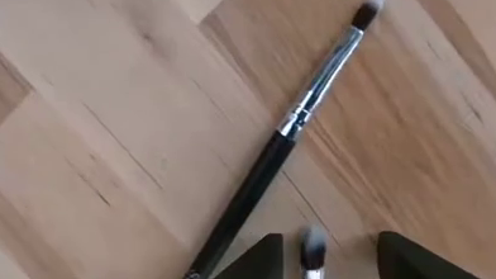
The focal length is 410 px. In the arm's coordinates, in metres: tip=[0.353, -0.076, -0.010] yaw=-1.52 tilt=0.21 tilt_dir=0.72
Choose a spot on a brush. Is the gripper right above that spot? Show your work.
Brush: pixel (284, 138)
Where the gripper would land: (337, 244)
Error right in the image ~ -0.014 m
Error up in the image ~ 0.029 m
Image right, in the arm's axes = (cos(yaw), sin(yaw)) = (cos(-1.52), sin(-1.52)) = (0.051, -0.999)
Image up, in the arm's axes = (-sin(yaw), cos(yaw)) = (0.999, 0.051)
Move = error right * image right + error up * image up = -0.014 * (0.051, -0.999) + 0.029 * (0.999, 0.051) = (0.028, 0.015) m
Target = tip + move = (0.353, -0.076) + (0.028, 0.015) = (0.381, -0.061) m
Distance to move = sqrt(0.028**2 + 0.015**2) = 0.032 m
Lined up (within 0.02 m)? 0.032 >= 0.02, so no
